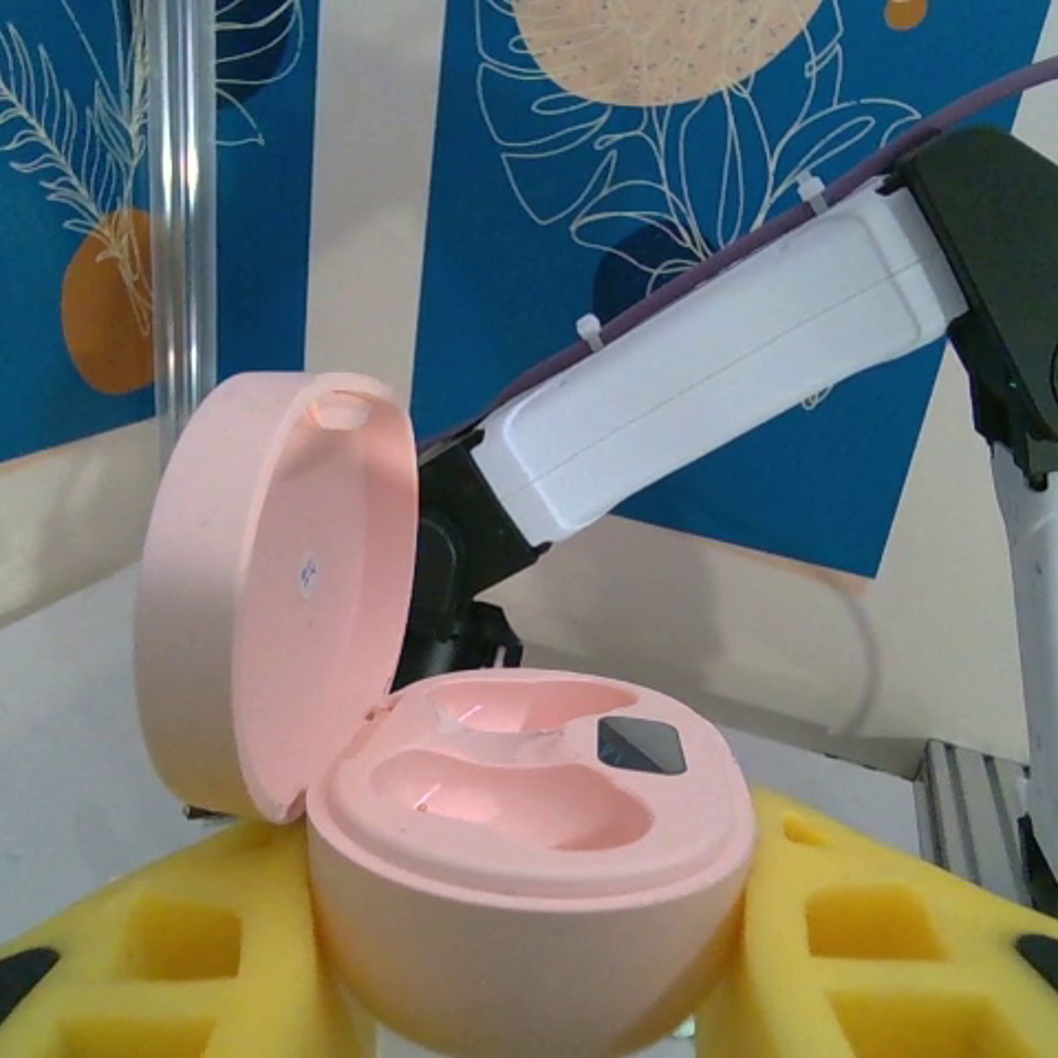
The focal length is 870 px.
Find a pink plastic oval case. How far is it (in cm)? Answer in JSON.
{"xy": [596, 937], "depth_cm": 6.0}
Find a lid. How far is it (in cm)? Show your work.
Position in the image: (283, 527)
Edges: (246, 813), (301, 376)
Size in the image = sqrt((301 - 246)**2 + (813 - 376)**2) = 440 px
True size ~ 3.6 cm
Distance = focal length * true size / size in the image = 870 * 3.6 / 440 = 7.1 cm
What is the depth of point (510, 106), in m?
0.678
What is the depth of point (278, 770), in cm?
7.3
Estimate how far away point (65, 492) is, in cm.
75.2
